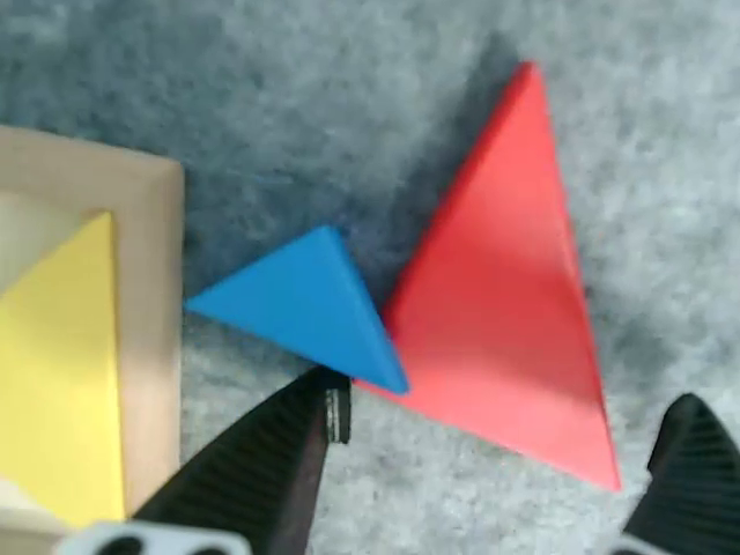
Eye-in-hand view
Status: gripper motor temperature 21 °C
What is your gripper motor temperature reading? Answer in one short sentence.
My gripper motor temperature is 21 °C.
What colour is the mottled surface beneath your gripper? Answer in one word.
Grey
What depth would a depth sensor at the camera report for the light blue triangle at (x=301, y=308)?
10.1cm
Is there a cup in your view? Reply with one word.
No
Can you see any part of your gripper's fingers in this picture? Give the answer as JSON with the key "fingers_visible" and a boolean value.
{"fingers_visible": true}
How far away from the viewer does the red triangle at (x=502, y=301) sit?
9.8cm
